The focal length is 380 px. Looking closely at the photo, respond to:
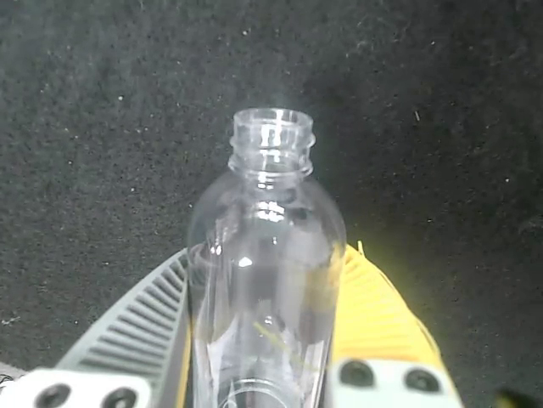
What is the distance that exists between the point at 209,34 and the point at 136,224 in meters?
0.073

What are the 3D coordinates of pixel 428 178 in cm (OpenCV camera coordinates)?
(5.9, -0.7, 13.7)

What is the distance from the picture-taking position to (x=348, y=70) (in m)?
0.122

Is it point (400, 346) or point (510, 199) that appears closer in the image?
point (400, 346)

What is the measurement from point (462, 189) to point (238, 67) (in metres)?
0.090

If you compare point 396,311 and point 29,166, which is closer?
point 396,311

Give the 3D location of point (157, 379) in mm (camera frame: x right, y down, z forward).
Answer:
(-21, 37, 80)

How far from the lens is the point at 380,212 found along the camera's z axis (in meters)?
0.143

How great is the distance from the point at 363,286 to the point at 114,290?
0.340ft

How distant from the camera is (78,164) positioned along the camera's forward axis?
0.446 ft

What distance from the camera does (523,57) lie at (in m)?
0.120

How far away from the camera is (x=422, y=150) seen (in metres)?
0.133

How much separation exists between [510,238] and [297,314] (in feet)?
0.324

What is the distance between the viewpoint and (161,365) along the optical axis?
8.3 cm

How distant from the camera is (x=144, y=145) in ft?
0.436

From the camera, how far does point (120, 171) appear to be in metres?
0.137

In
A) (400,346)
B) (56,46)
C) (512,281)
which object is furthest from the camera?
(512,281)

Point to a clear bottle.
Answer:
(259, 281)
